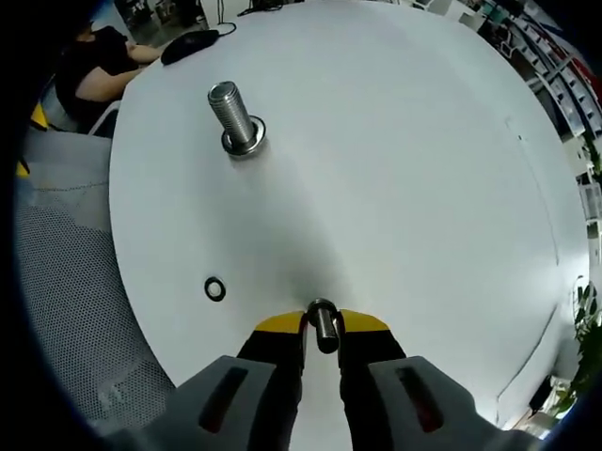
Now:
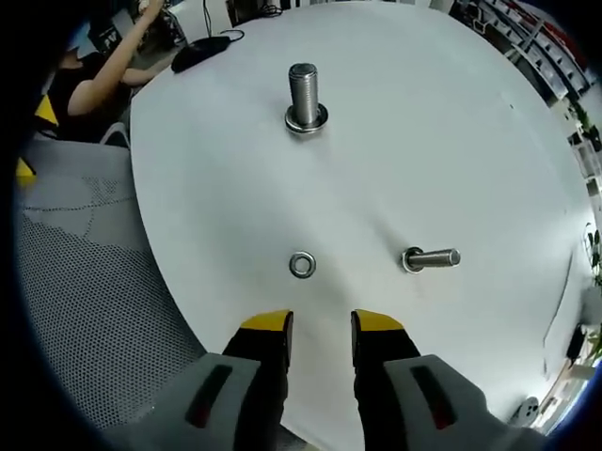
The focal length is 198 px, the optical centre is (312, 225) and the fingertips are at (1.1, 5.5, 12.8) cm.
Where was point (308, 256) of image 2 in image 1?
[220, 280]
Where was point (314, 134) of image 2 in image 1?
[251, 156]
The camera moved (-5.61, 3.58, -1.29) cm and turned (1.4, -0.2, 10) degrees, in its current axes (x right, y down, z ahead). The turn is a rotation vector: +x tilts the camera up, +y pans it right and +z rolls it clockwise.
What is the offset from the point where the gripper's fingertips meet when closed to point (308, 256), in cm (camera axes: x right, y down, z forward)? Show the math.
Match in image 1: (220, 280)
Lens distortion: too large to triangulate
Depth by eye: about 14.4 cm
Right of the camera = (x - centre x) * depth / focal length = (308 - 312) * 14.4 / 198 = -0.3 cm
Down from the camera = (y - centre y) * depth / focal length = (256 - 225) * 14.4 / 198 = 2.3 cm
Offset = (right, down, depth) - fingertips = (-0.3, 2.3, 14.4) - (1.1, 5.5, 12.8) = (-1.4, -3.2, 1.6) cm
Would closing now pinch that exact spot? no
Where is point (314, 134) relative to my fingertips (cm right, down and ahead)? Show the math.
Match in image 1: (251, 156)
Lens distortion: small
Without the rotation = (251, 156) rotated by (-1.4, 0.2, -10) degrees = (242, 173)
Disparity in x = 242 - 314 = -72 px
Pixels from centre = 242 - 312 = -70 px
Depth = (focal length * move right - pixels from centre * move ahead) / disparity = (198 * (-5.61) - (-70) * (-1.29)) / (-72) = (-1110.78 - 90.3) / (-72) = -1201.08 / (-72) = 16.7 cm
Right of the camera: about 0.2 cm
Down from the camera: about -8.2 cm
Offset = (right, down, depth) - fingertips = (0.2, -8.2, 16.7) - (1.1, 5.5, 12.8) = (-0.9, -13.7, 3.9) cm
Would closing now pinch that exact spot? no
